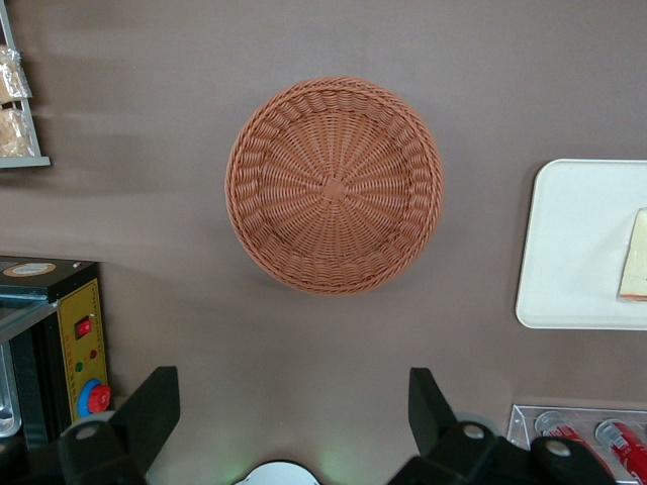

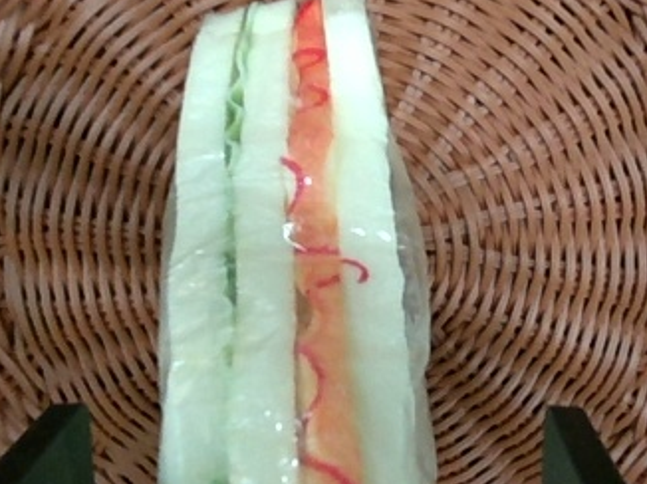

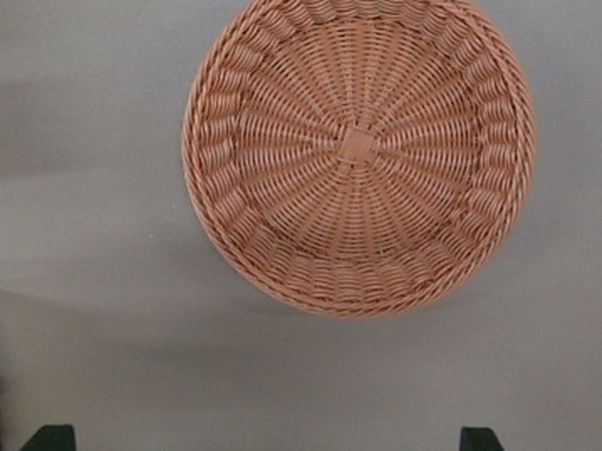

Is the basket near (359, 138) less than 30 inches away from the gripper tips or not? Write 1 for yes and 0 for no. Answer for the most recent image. 1
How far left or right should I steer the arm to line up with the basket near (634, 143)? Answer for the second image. 3.6 inches right
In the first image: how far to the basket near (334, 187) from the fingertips approx. 16.9 inches
